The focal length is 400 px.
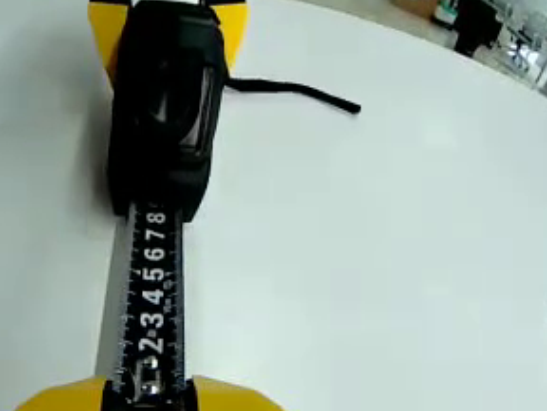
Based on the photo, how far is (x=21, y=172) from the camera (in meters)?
0.17

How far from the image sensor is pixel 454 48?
3620 mm

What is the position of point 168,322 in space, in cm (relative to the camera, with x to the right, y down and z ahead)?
(-3.5, 4.1, 13.3)

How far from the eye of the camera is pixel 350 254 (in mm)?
209

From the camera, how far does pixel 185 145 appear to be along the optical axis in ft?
0.52

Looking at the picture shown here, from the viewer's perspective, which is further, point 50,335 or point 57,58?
point 57,58

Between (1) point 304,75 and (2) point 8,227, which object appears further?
(1) point 304,75

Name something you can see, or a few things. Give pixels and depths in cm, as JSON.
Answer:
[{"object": "case", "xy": [168, 109], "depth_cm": 15.0}]

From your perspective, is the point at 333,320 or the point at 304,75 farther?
the point at 304,75

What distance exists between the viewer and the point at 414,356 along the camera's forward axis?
0.18 m

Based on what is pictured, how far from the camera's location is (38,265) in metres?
0.14

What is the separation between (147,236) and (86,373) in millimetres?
59

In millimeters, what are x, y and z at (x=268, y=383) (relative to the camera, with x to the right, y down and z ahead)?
(1, 69, 148)

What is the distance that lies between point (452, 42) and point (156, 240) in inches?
176.47

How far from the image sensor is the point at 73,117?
0.700ft

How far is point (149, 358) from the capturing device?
120 millimetres

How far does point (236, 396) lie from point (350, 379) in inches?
3.27

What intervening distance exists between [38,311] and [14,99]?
0.15m
